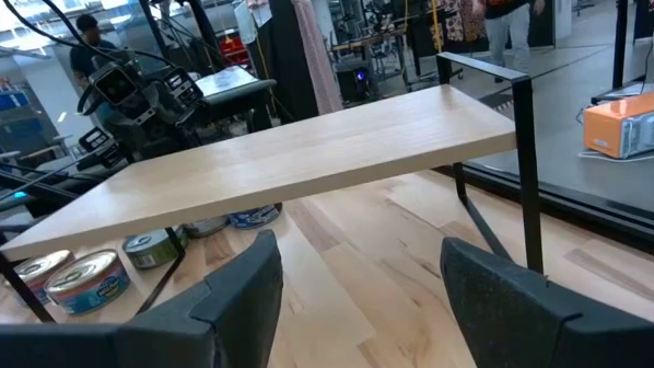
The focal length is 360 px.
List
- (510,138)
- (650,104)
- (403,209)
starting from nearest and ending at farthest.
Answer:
(510,138), (403,209), (650,104)

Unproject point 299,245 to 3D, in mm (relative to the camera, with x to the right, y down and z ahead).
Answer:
(-35, 77, 442)

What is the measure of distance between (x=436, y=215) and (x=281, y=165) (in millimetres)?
227

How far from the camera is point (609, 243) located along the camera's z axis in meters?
0.312

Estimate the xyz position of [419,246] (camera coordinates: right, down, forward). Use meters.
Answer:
(0.099, 0.067, 0.378)

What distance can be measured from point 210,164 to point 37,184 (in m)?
0.575

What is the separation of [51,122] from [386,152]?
9.887ft

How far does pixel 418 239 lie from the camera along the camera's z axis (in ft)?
1.285

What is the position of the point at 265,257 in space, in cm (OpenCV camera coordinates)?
(-1.6, 1.9, 8.9)

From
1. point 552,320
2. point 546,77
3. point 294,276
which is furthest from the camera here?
point 546,77

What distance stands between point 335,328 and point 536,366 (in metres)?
0.256

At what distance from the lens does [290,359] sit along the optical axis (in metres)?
0.283

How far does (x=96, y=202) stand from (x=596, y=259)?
0.442 metres

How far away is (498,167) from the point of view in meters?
0.470

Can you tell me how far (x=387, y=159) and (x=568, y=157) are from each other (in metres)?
2.785

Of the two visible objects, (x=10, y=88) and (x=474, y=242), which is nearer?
(x=474, y=242)

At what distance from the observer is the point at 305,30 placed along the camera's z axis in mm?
2072

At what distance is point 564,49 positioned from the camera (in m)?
4.550

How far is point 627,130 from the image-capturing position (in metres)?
2.218

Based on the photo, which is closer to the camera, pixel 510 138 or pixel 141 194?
pixel 510 138

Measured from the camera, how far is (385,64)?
12.461 ft

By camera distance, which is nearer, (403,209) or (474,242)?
(474,242)

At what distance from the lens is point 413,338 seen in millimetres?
272
